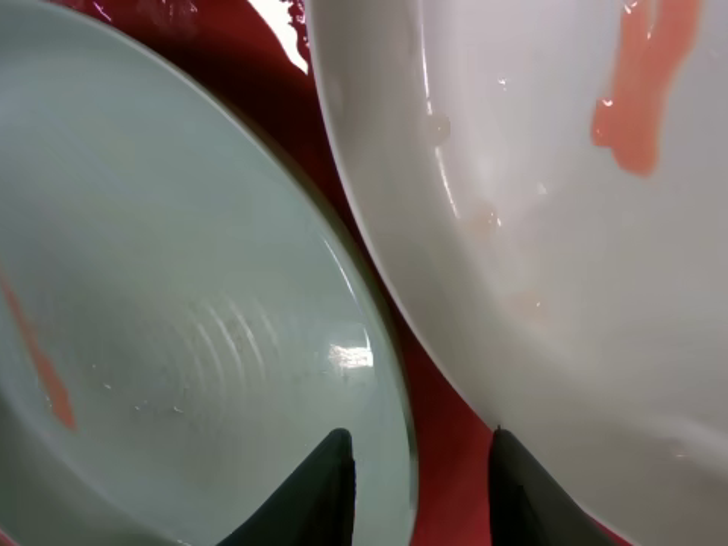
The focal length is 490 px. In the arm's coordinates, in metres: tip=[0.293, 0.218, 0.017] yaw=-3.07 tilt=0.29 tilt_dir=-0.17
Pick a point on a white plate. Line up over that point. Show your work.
White plate: at (660, 319)
Going straight down, the gripper lands at: (444, 397)
Offset right in the image ≈ 0.041 m
Offset up in the image ≈ 0.027 m
Image right, in the arm's axes = (cos(yaw), sin(yaw)) = (cos(-3.07), sin(-3.07)) = (-0.997, -0.072)
Image up, in the arm's axes = (-sin(yaw), cos(yaw)) = (0.072, -0.997)
Move = offset right * image right + offset up * image up = 0.041 * (-0.997, -0.072) + 0.027 * (0.072, -0.997) = (-0.039, -0.030) m
New position = tip + move = (0.293, 0.218) + (-0.039, -0.030) = (0.254, 0.188) m
Distance to move = sqrt((-0.039)^2 + (-0.030)^2) = 0.049 m
Lined up before the move (within 0.02 m)? 0.049 >= 0.02, so no
